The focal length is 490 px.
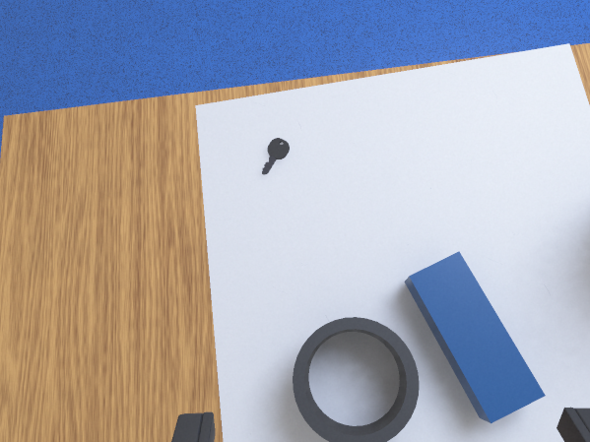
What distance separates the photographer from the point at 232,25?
5.005ft

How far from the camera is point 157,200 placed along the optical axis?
470 mm

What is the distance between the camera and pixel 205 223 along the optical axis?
45.8cm

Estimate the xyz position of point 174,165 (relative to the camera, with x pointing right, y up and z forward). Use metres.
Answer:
(-0.118, 0.054, 0.478)

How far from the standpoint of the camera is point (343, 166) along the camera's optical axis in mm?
459

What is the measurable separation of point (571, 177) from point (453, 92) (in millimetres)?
132

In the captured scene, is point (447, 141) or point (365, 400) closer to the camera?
point (365, 400)

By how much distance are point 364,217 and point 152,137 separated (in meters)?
0.226

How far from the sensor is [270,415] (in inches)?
16.06

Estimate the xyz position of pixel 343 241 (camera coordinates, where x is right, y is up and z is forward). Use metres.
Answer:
(0.044, -0.019, 0.441)

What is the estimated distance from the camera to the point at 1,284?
0.462 m

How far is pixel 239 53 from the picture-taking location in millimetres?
1496

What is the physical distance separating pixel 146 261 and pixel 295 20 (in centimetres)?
125.0

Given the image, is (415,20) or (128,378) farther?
(415,20)

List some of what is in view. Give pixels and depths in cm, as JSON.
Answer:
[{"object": "block", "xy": [473, 339], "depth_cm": 37.8}, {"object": "key", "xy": [275, 153], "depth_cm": 46.7}]

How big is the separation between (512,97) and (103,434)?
47.8cm

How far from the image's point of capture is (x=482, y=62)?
474 millimetres
